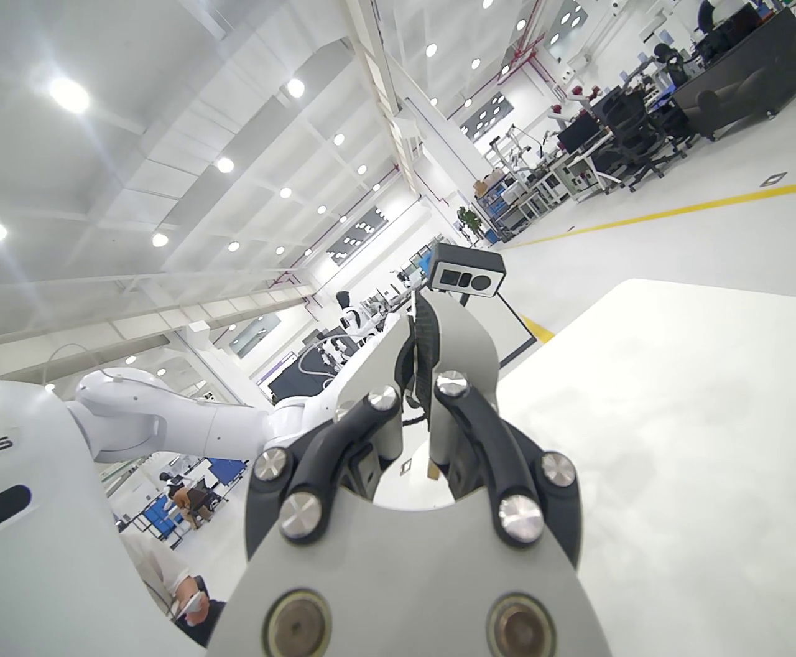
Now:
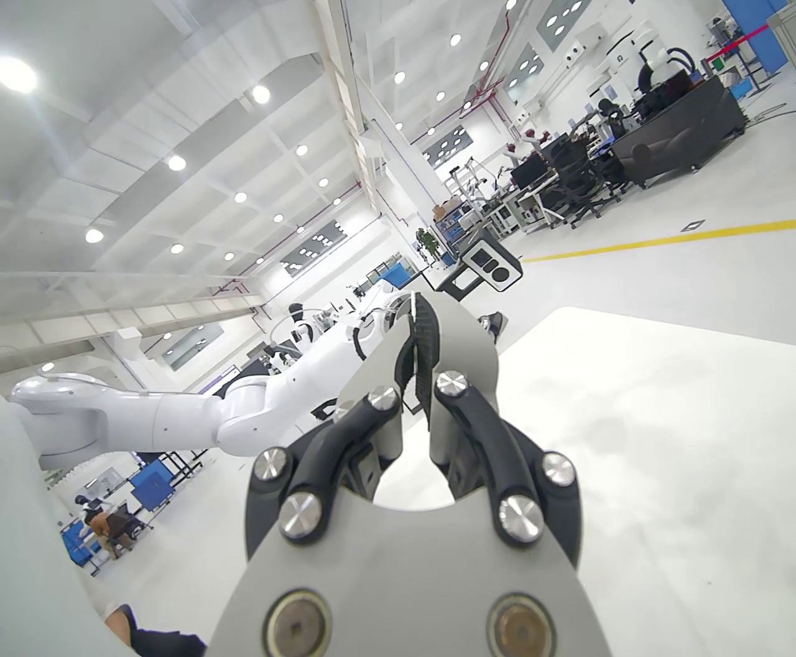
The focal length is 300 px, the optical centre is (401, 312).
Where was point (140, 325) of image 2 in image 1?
[208, 319]
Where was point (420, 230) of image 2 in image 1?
[462, 209]
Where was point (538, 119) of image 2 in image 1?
[585, 75]
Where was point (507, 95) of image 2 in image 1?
[548, 53]
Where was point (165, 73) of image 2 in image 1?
[205, 79]
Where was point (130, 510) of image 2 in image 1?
[208, 484]
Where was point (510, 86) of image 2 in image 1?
[551, 43]
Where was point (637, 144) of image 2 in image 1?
[701, 91]
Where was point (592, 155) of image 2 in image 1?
[651, 108]
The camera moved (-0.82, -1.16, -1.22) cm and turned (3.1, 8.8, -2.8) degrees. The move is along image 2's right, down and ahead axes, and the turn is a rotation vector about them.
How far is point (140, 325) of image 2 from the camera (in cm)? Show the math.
Match in image 1: (208, 319)
Lens distortion: too large to triangulate
Estimated depth ≈ 499.1 cm
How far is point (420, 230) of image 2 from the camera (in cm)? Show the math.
Match in image 1: (462, 209)
Lens distortion: small
Corrected for the turn = (462, 209) rotated by (-3.1, -8.8, 2.8) degrees = (419, 231)
Shift in x = 419 - 420 = -1 px, too small to triangulate
Estimated depth ≈ 662.8 cm
